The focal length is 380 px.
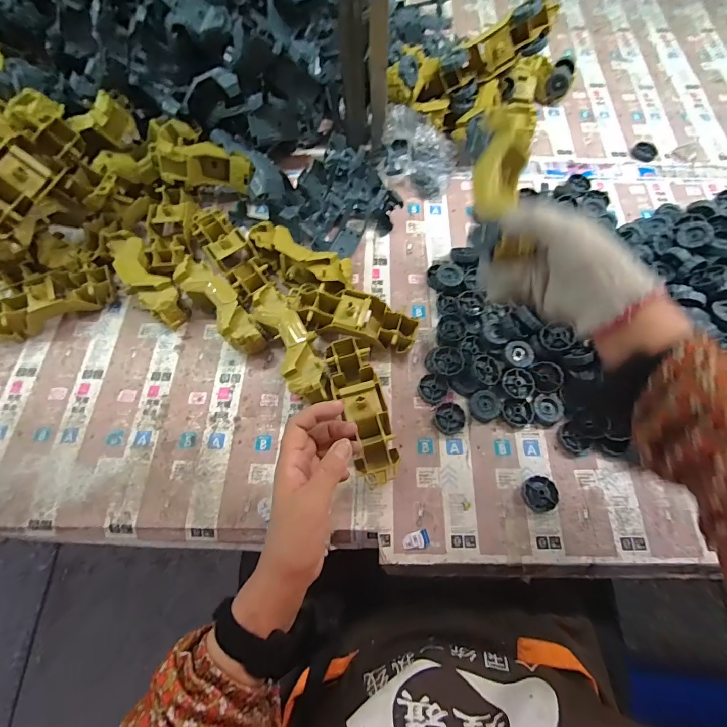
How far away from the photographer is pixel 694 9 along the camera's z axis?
79.6 cm

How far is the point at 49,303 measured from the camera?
51.9 cm

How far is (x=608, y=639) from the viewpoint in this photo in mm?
492

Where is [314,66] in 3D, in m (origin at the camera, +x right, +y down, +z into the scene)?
(-0.070, -0.426, 0.547)

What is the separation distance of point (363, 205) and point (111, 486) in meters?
0.51

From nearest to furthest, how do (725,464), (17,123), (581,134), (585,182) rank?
(725,464)
(17,123)
(585,182)
(581,134)

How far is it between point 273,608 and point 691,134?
965 mm

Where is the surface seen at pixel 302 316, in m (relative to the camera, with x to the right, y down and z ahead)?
(-0.079, -0.061, 0.488)

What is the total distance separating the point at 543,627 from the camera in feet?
1.50

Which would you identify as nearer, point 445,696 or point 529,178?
point 445,696

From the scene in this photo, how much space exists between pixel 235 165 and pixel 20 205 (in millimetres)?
276

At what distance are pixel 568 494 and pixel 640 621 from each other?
3.004 ft

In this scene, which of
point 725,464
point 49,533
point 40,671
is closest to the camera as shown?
point 725,464

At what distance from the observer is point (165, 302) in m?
0.50

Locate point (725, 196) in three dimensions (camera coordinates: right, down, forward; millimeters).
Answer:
(582, -269, 612)

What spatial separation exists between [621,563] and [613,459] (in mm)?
114

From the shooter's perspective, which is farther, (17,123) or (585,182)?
(585,182)

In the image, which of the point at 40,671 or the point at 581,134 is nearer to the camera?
the point at 581,134

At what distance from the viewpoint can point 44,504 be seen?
1.502 feet

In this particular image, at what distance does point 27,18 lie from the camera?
59.7 centimetres

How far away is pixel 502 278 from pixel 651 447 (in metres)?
0.20

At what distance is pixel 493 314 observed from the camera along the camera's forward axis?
538 millimetres

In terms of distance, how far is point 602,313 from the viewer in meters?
0.33
